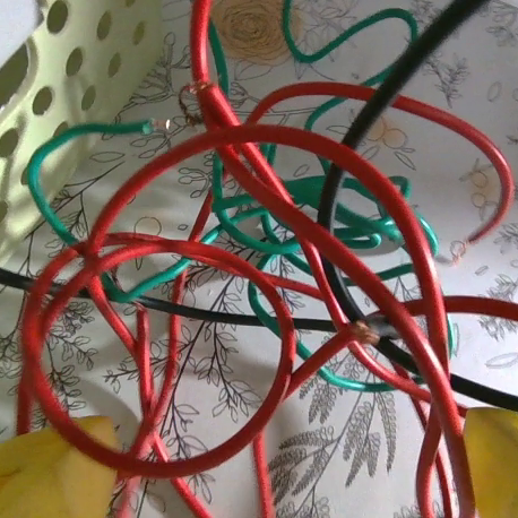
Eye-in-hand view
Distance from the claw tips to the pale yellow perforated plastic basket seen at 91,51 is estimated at 12.2 cm.
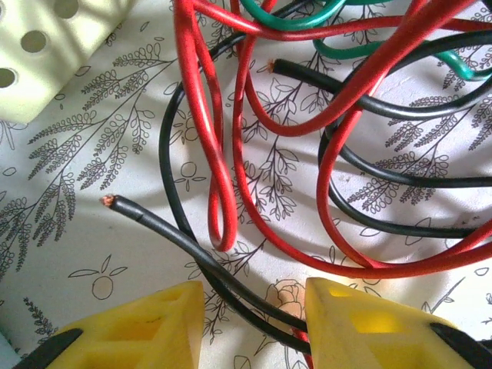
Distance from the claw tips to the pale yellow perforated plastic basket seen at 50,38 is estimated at 10.3 cm.
